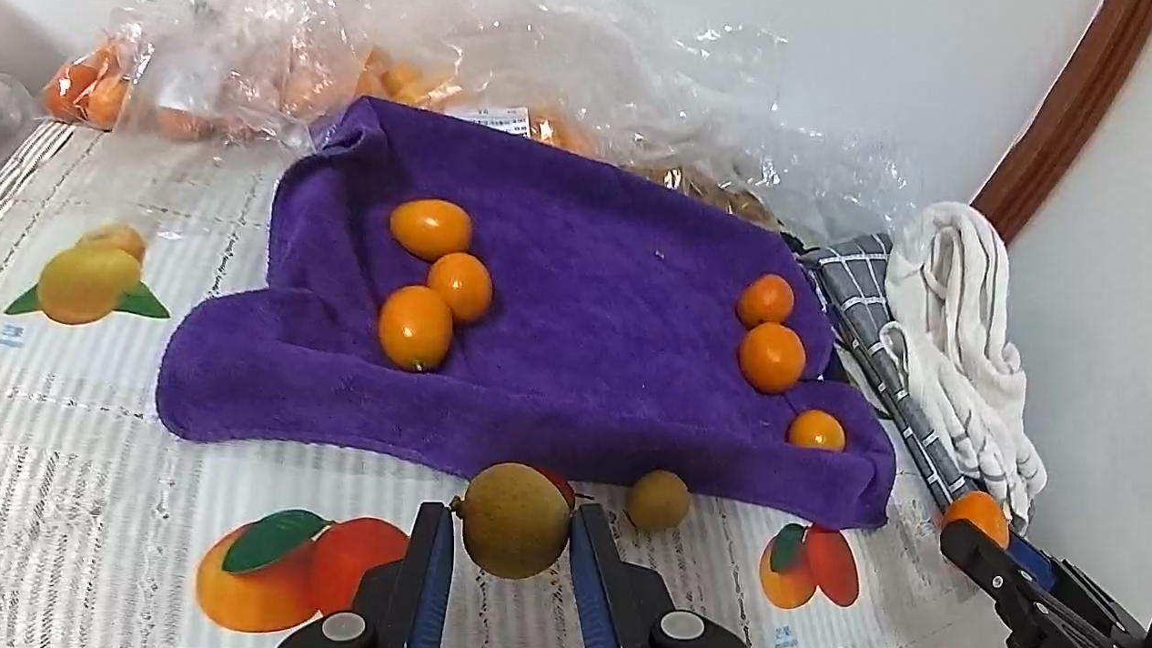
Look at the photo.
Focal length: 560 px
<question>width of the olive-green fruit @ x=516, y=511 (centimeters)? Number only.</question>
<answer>2.6</answer>
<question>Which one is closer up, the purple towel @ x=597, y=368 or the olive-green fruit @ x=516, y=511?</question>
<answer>olive-green fruit</answer>
